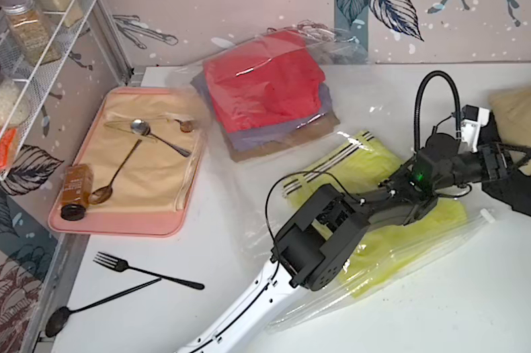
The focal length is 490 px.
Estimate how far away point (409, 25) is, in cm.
121.3
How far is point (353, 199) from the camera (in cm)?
73.0
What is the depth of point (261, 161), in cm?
105.4
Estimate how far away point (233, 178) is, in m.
0.99
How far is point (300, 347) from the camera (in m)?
0.81
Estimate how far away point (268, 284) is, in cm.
67.8
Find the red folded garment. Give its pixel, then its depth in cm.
(270, 79), 107.6 cm
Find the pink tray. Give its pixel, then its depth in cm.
(136, 172), 103.3 cm
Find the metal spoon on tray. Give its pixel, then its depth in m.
(144, 130), 1.095 m
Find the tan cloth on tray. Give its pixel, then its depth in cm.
(146, 147), 107.8 cm
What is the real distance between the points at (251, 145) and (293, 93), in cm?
14.9
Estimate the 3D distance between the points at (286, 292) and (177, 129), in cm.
56.5
